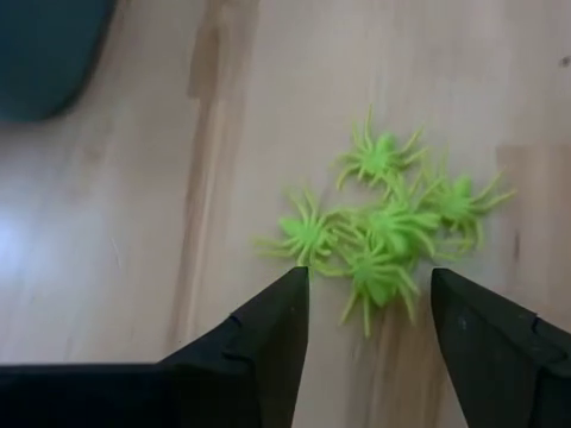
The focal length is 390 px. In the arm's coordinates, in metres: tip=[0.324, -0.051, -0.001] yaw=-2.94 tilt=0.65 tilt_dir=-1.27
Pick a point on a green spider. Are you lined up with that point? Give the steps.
Green spider: pixel (307, 245)
Where the gripper would land, going straight down: (372, 287)
Gap right in the picture ≈ -0.020 m
Gap up in the picture ≈ 0.013 m
Picture right, in the arm's axes = (cos(yaw), sin(yaw)) = (cos(-2.94), sin(-2.94)) = (-0.980, -0.200)
Picture up, in the arm's axes = (-sin(yaw), cos(yaw)) = (0.200, -0.980)
Move = gap right · picture right + gap up · picture up = -0.020 · (-0.980, -0.200) + 0.013 · (0.200, -0.980) = (0.022, -0.009) m
Target = tip + move = (0.324, -0.051) + (0.022, -0.009) = (0.346, -0.060) m
Length of the move = √(0.022² + (-0.009)²) = 0.024 m
Lined up (within 0.02 m)? 0.024 ≥ 0.02, so no
